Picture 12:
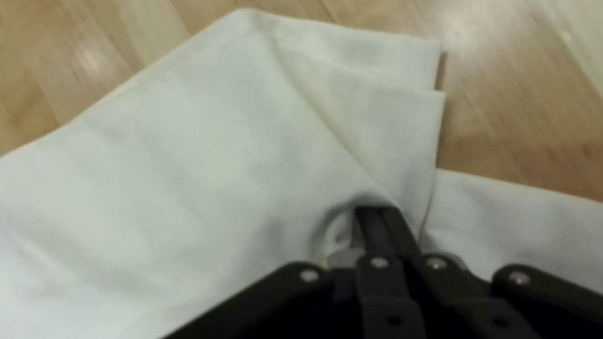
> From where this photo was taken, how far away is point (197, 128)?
The z-distance from the camera to point (197, 128) is 190 mm.
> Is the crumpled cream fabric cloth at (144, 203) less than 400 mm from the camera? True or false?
true
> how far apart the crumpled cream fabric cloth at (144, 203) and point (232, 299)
The distance of the crumpled cream fabric cloth at (144, 203) from point (232, 299) is about 102 mm.
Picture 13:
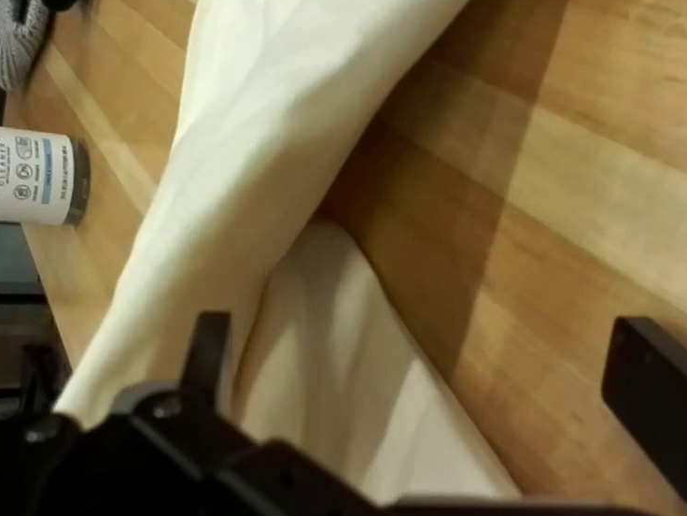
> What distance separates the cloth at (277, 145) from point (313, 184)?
The distance of the cloth at (277, 145) from point (313, 184) is about 21 mm.
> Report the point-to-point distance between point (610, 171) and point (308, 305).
Measured in 3D, the distance from point (610, 171) to point (308, 305) is 109 mm.
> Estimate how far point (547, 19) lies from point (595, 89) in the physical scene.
A string stretched from point (595, 89) to point (547, 19) would measure 26 mm.
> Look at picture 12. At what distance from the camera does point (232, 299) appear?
The z-distance from the camera to point (232, 299) is 107 mm.
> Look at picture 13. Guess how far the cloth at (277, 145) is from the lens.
The distance from the camera to the cloth at (277, 145) is 201 mm.
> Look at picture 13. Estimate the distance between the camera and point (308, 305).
The z-distance from the camera to point (308, 305) is 240 mm.
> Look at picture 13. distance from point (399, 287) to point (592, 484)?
The straight-line distance between point (399, 287) and point (592, 484) is 87 mm.
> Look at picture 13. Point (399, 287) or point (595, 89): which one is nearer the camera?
Looking at point (399, 287) and point (595, 89), what sits nearer the lens is point (595, 89).
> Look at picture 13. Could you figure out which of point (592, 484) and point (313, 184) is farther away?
Comparing point (313, 184) and point (592, 484), the more distant object is point (313, 184).
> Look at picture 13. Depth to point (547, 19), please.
As far as I can tell, point (547, 19) is 191 mm from the camera.
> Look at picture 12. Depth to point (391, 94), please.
Relative to the camera, point (391, 94) sits at a depth of 172 mm.
